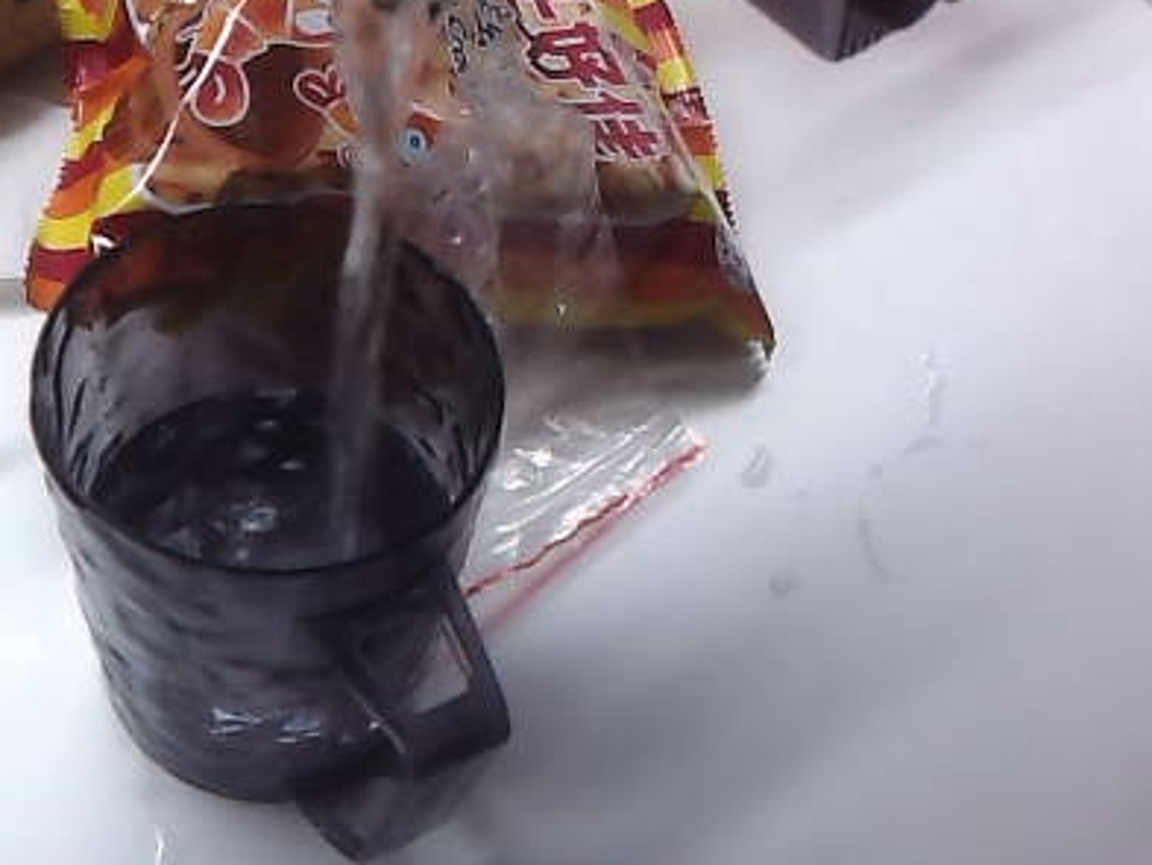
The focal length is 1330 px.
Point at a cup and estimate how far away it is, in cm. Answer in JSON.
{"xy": [265, 535], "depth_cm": 27.4}
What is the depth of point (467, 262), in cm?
29.4
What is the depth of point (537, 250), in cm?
30.7
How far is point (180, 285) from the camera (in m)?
0.24
